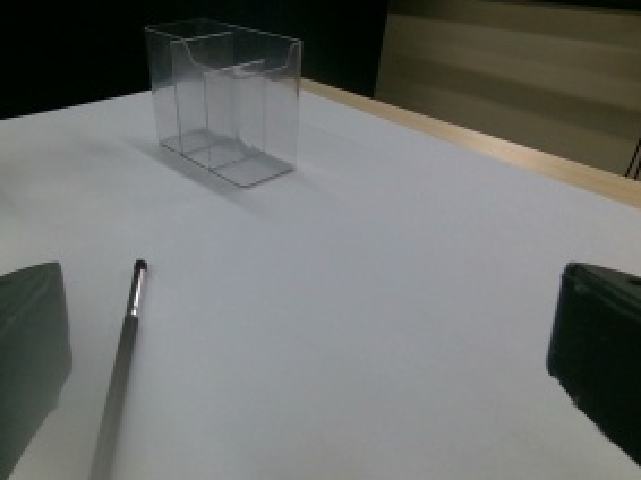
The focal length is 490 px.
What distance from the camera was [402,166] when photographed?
1.372 feet

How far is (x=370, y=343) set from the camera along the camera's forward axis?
0.24 metres

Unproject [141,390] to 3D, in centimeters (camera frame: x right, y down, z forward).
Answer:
(-7.9, 6.6, 20.8)

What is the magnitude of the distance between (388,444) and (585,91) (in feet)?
4.58

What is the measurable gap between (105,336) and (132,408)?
0.160ft

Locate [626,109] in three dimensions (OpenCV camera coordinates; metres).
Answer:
(0.751, -0.323, 1.316)

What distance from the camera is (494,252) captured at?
318 mm

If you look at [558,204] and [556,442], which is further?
[558,204]

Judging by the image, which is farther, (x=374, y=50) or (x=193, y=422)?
(x=374, y=50)

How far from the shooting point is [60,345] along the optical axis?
0.07 meters

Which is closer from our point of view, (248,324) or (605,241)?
(248,324)

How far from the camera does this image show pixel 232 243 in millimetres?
308

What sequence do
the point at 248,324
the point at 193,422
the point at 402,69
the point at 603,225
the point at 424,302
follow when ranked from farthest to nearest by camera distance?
the point at 402,69
the point at 603,225
the point at 424,302
the point at 248,324
the point at 193,422

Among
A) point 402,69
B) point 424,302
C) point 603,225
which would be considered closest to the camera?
point 424,302

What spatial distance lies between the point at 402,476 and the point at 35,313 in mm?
159

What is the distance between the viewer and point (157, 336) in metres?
0.23

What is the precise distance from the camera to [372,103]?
2.080 feet

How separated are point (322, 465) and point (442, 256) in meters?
0.16

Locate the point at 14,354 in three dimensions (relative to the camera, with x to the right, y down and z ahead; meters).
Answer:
(-0.040, 0.015, 0.060)

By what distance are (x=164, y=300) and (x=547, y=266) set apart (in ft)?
0.73

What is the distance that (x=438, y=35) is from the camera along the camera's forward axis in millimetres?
1482

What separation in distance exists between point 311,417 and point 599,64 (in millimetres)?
1395

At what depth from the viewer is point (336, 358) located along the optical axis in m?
0.23
